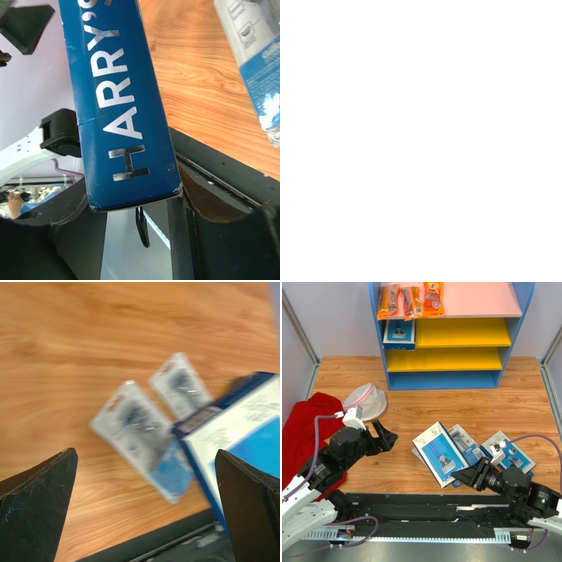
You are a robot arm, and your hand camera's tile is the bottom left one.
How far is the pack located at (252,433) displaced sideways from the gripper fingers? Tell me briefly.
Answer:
About 10.7 cm to the right.
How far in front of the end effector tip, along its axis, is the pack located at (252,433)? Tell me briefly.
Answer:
About 7.8 cm along the axis.
